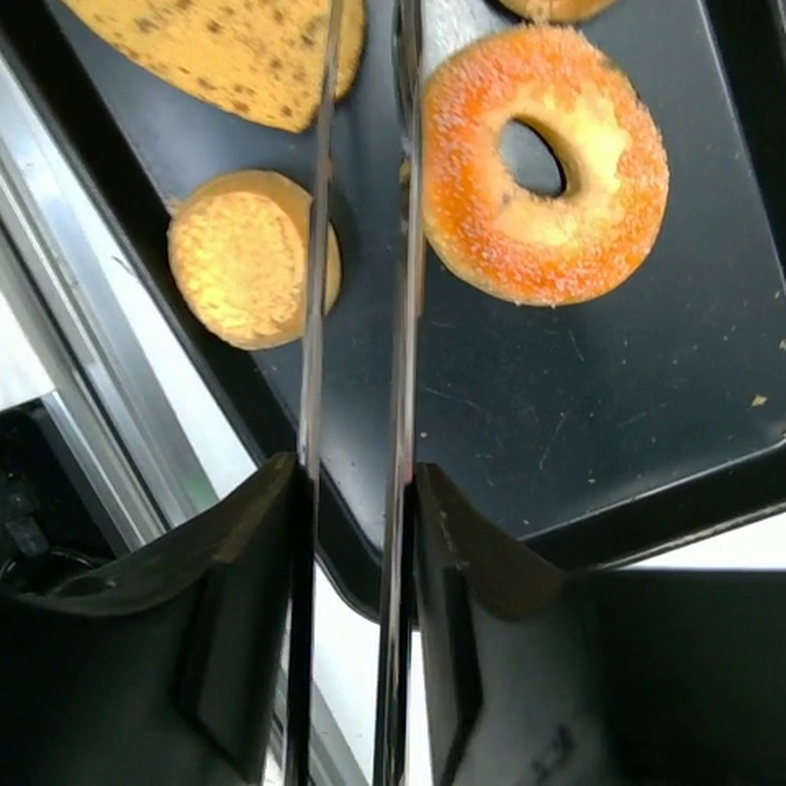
If I slice the image with a vertical cut through the gripper, which piece, right or left, would contain the round bun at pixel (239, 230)?
left
Is it wrong to say the round bun isn't to the right of the donut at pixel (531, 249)?
no
